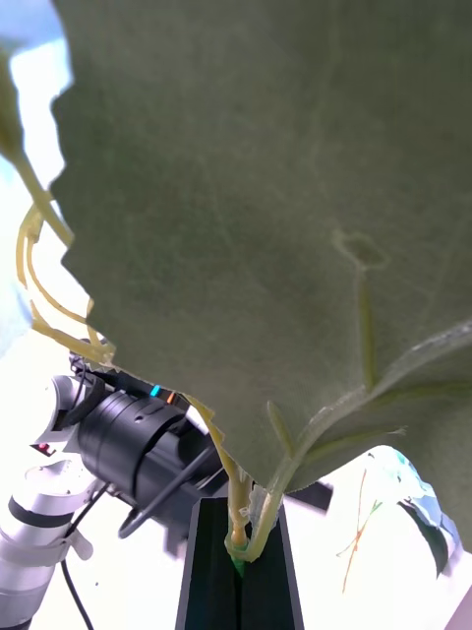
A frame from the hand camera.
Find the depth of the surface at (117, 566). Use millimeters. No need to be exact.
2219 mm.
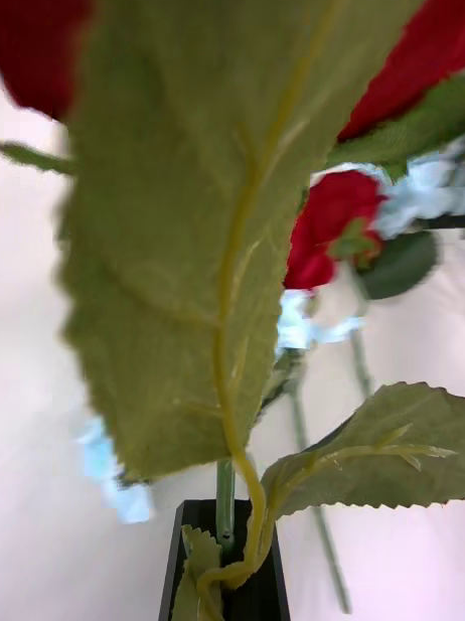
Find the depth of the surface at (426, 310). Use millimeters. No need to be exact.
492 mm.
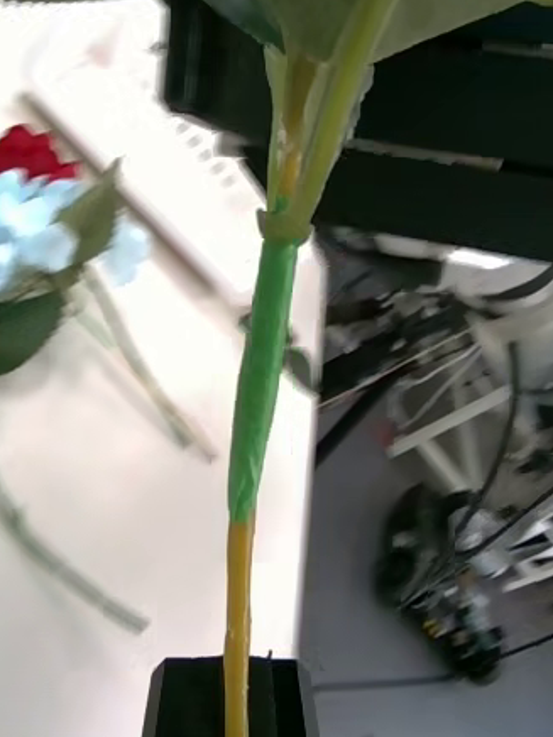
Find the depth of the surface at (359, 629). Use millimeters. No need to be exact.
2170 mm.
